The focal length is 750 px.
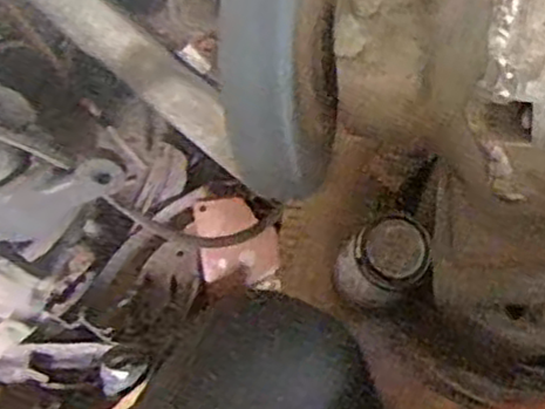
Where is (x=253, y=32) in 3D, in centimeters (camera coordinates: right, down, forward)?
(-0.6, -7.0, 31.1)

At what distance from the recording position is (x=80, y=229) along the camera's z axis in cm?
84.0

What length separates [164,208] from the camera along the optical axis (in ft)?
2.881

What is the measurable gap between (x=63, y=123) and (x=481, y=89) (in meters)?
0.648

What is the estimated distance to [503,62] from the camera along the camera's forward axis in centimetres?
26.6

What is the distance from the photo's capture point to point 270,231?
0.795 m

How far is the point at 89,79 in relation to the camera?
2.850 feet

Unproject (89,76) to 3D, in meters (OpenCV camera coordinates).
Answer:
(-0.183, -0.140, 0.868)

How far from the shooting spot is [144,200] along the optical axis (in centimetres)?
87.5

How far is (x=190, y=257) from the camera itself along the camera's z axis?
0.856 metres

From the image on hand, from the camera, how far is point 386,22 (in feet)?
1.029

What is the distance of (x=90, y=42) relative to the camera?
73.7 cm

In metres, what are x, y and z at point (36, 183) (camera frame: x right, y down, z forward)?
(-0.177, -0.022, 0.681)
